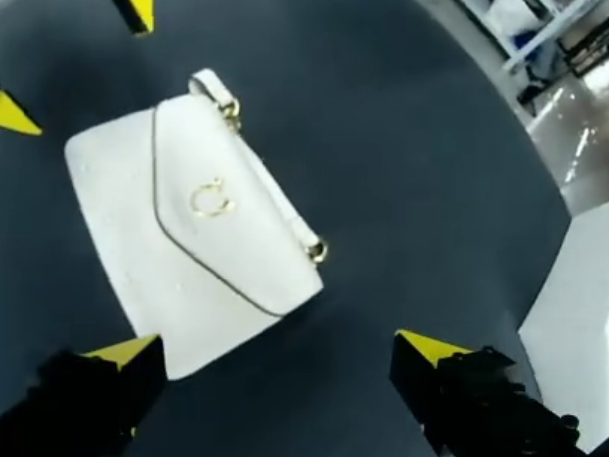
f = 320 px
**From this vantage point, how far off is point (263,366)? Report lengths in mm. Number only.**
255

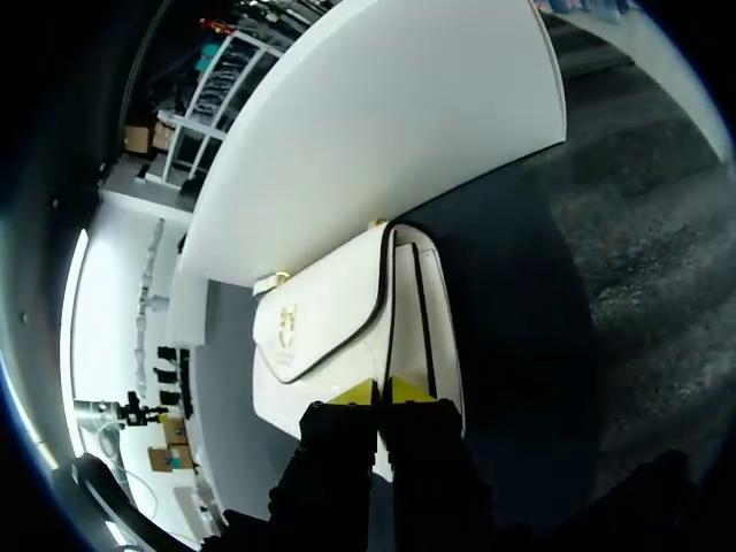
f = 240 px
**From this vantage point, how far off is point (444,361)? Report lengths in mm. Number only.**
129

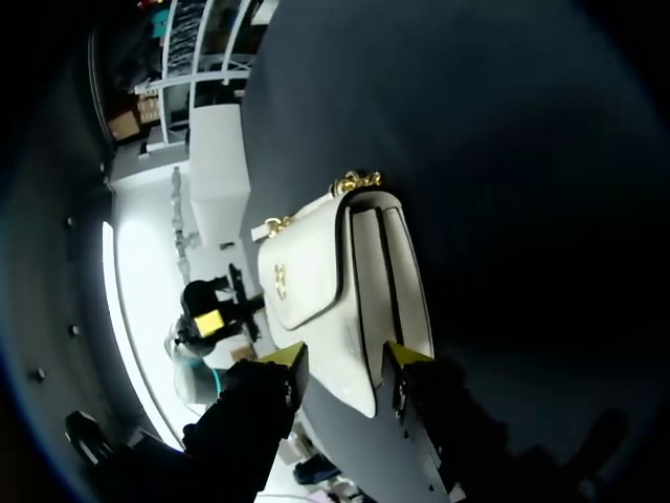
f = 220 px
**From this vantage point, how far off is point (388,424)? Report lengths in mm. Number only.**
201

